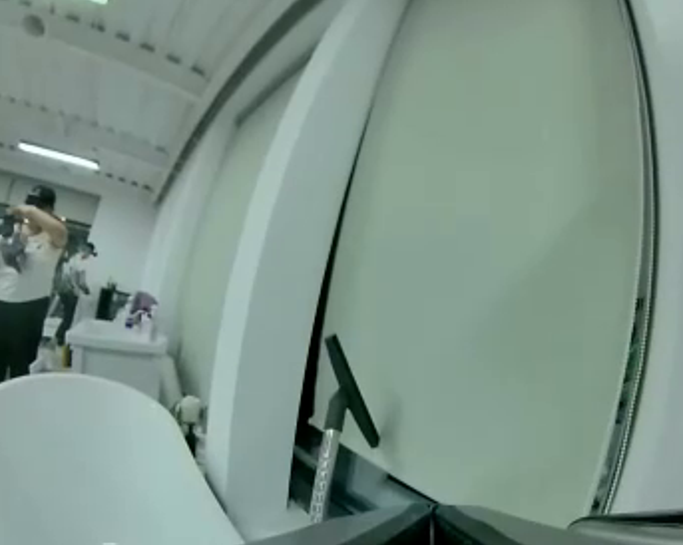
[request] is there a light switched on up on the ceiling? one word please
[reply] yes
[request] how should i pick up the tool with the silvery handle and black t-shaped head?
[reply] grip it around the silvery handle just below the black head and lift it slowly so it doesn't scrape the blind.
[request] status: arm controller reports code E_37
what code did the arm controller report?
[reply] the arm controller reported E_37.
[request] How far does point (x=622, y=259) lie from the point of view of this shot?
[reply] 13.2 in
[request] What's the depth of point (x=281, y=110) in this frame?
[reply] 73.3 in
[request] how far away is the wand near (x=323, y=448) from the camera in this shot
[reply] 20.3 in
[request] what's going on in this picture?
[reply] it's a tilted wide-angle view of a white room with large pale blinds, a tool with a black t-shaped head leaning near the window, a smooth white curved object in front, and a couple of people in the background.
[request] hey which is further back, point (x=241, y=227) or point (x=445, y=271)
[reply] point (x=241, y=227)
